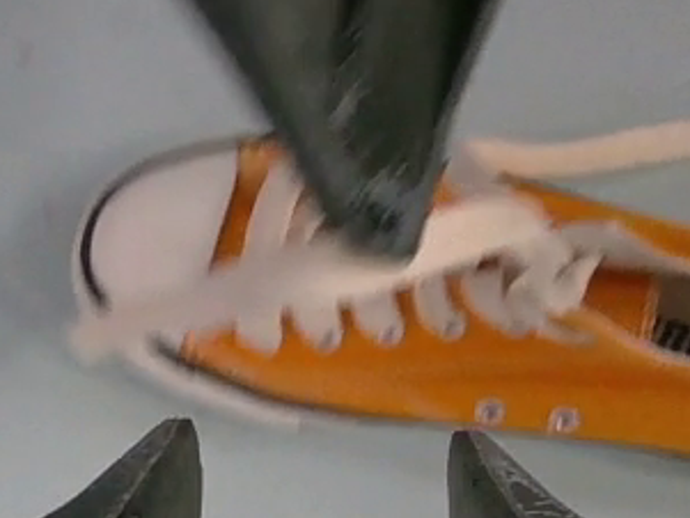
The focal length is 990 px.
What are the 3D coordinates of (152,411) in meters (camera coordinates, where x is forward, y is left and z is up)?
(0.316, 0.062, -0.050)

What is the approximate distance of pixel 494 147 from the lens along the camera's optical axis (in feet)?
1.06

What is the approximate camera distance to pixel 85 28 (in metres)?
0.35

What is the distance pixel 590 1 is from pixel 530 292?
0.14 meters

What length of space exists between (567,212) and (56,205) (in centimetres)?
17.6

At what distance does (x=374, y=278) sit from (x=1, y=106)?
8.47 inches

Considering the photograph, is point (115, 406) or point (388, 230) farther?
point (115, 406)

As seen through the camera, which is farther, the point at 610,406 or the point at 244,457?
the point at 244,457

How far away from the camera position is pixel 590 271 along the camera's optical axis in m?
0.24

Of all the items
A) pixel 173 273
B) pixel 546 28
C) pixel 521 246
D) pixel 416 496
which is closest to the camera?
pixel 521 246

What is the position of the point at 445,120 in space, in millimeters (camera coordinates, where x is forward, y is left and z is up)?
(175, -18, 24)

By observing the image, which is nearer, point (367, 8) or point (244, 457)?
point (367, 8)

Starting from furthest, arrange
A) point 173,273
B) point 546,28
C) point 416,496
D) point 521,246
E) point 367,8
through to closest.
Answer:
point 546,28, point 416,496, point 173,273, point 521,246, point 367,8

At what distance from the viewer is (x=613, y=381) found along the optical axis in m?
0.25

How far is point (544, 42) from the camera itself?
33.2 cm

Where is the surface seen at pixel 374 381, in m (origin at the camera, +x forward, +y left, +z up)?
(0.270, -0.008, -0.034)

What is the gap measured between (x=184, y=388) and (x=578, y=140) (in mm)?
148

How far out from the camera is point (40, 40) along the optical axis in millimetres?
355

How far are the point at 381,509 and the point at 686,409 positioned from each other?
10.0 cm

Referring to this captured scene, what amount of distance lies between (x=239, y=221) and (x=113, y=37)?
0.11 meters

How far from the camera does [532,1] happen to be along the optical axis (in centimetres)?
33.6

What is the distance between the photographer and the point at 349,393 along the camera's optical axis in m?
0.27

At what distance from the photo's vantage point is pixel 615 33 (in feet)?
1.08
